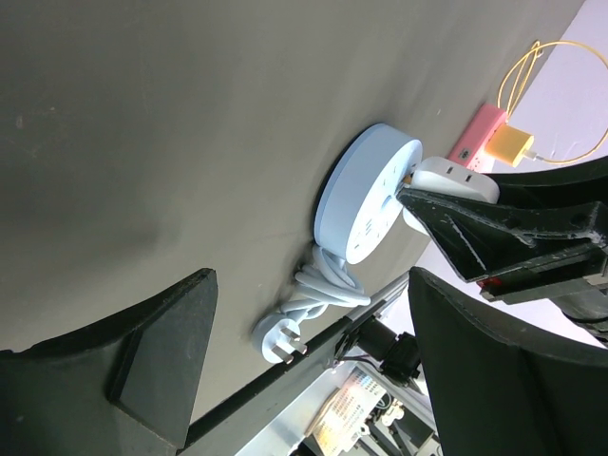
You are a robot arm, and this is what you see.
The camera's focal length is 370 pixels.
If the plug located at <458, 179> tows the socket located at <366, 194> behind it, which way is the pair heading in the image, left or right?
right
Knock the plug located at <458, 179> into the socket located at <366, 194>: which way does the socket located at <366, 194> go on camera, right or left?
left
